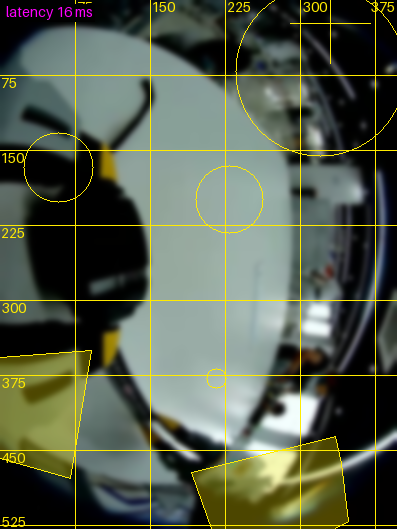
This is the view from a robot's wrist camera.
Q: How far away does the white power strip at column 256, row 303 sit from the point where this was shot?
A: ~488 millimeters
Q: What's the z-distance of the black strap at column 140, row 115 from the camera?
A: ~131 millimeters
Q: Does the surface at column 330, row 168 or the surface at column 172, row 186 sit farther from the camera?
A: the surface at column 330, row 168
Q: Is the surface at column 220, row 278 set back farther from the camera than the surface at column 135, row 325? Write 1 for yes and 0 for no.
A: 1
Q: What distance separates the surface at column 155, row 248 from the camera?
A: ~194 millimeters
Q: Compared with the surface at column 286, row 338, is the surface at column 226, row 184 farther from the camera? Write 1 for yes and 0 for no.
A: 0
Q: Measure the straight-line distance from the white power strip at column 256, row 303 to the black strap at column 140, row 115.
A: ~513 millimeters
